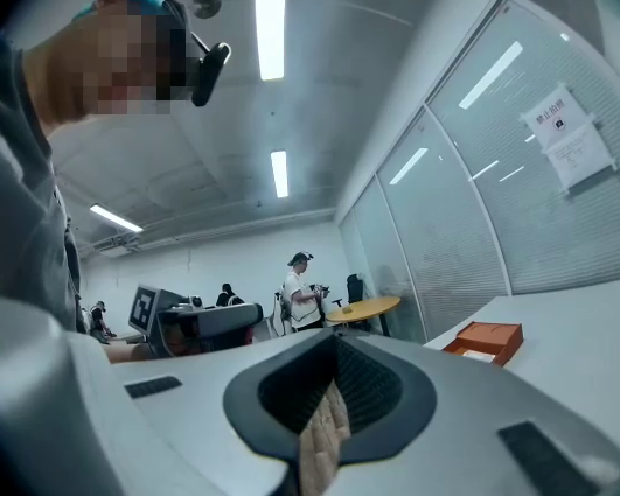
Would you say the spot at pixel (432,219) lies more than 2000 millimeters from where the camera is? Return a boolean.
False
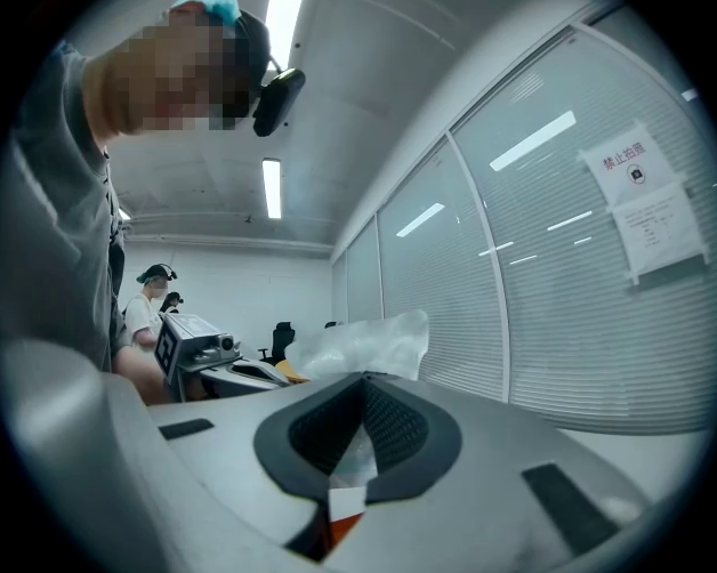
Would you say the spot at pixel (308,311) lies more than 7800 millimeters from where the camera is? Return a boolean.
False
